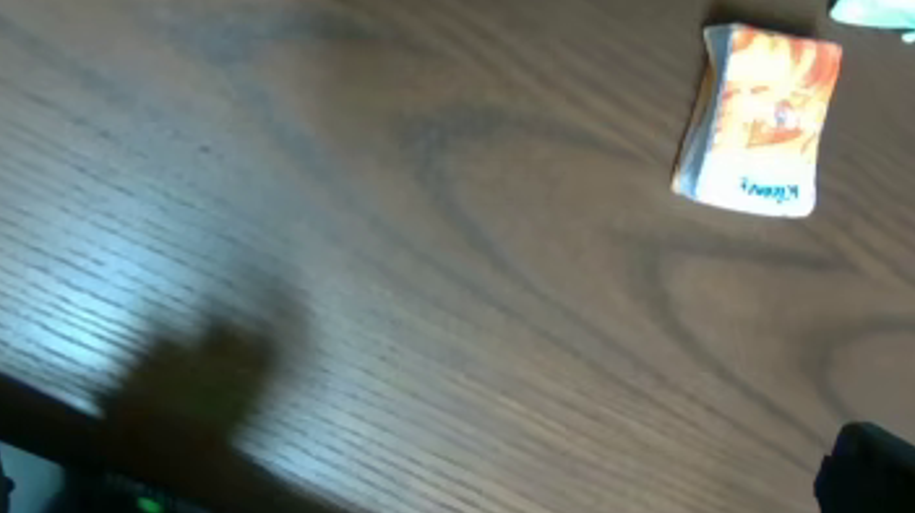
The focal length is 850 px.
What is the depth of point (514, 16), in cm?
35.1
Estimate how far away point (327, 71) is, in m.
0.339
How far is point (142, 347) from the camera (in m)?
0.335
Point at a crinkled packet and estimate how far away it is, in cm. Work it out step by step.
Location: (772, 74)
Edges: (740, 209), (775, 35)
Apparent size = sqrt((775 - 740)**2 + (209 - 35)**2) = 177 px
Real size ~ 7.1 cm
Depth = focal length * real size / apparent size = 850 * 7.1 / 177 = 34.1 cm
